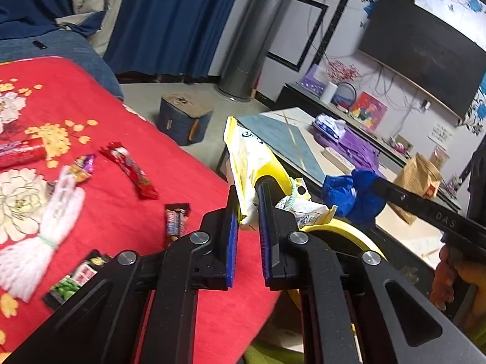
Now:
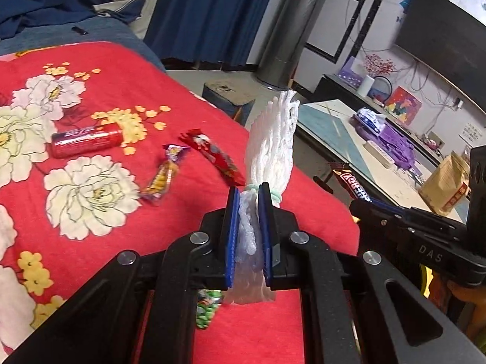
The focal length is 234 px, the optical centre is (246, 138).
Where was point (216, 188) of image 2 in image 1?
[125, 201]
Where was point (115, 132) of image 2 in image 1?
[38, 146]
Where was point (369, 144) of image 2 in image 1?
[327, 151]
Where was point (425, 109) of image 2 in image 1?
[391, 112]
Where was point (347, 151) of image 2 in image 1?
[302, 159]
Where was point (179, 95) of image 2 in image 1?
[110, 109]
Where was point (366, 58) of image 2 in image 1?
[329, 64]
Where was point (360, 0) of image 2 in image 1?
[323, 7]
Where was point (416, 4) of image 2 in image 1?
[379, 9]
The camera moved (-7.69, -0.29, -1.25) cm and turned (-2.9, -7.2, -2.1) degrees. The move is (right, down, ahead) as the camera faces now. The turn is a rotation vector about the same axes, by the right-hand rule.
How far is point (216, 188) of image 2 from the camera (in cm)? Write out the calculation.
Match in image 1: (125, 201)
Lens distortion: too large to triangulate
Depth by eye ≈ 27.6 cm
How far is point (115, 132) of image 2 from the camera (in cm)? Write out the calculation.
Match in image 1: (38, 146)
Lens distortion: too large to triangulate
Depth by eye ≈ 25.2 cm
